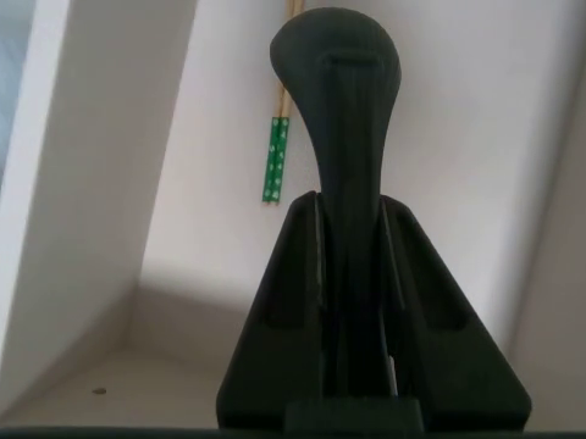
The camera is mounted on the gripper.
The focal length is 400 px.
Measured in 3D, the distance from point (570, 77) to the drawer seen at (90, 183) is 37.8 centimeters.
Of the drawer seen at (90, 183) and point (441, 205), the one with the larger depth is point (441, 205).
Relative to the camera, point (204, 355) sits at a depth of 37.1 centimeters.
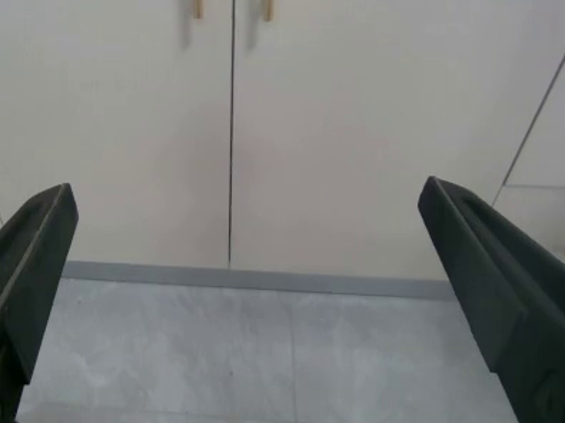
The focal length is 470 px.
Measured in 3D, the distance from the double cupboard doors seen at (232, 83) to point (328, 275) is 48.5 centimeters.
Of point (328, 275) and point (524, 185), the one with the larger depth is point (328, 275).
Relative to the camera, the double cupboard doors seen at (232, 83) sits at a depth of 64.1 centimeters.
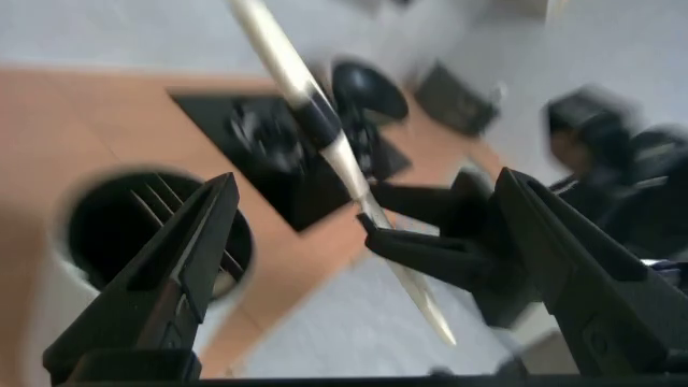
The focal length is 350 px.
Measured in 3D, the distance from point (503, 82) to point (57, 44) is 142.8 centimeters.
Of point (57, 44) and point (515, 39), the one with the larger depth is point (515, 39).
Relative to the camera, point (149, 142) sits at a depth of 59.3 centimeters.
